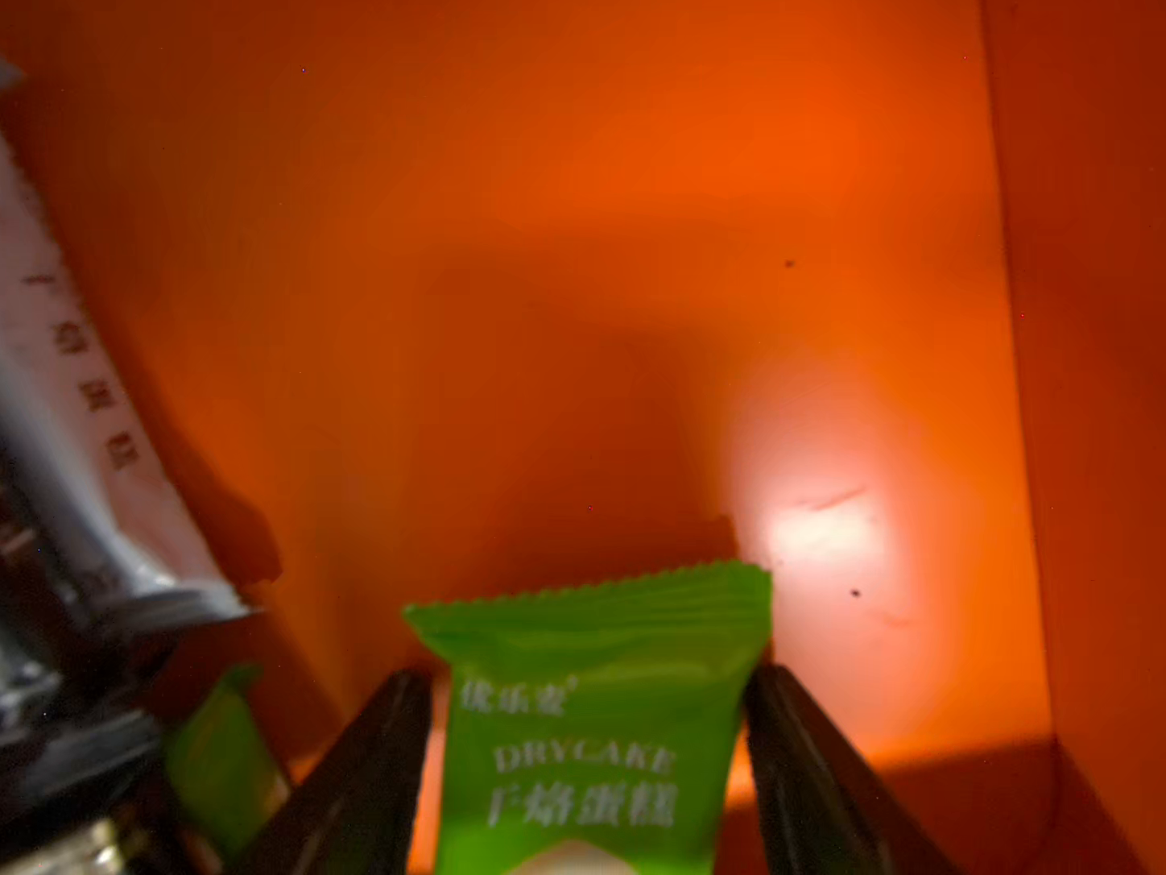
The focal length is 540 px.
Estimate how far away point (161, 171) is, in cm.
7.7
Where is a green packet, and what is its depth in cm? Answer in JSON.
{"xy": [601, 678], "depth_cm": 7.9}
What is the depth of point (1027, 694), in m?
0.093
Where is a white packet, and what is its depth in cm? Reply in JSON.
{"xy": [43, 339], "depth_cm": 7.4}
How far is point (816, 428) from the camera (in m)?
0.084
